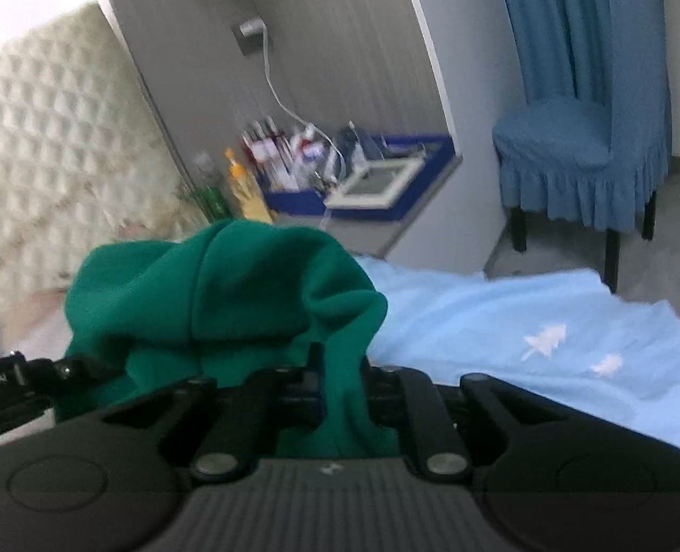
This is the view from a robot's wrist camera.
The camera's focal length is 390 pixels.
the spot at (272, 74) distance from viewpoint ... 1124 millimetres
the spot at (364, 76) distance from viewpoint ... 1052 millimetres
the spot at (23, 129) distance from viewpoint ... 572 millimetres
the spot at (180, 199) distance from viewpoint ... 893 millimetres
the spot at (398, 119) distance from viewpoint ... 1084 millimetres
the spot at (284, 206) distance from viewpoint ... 898 millimetres
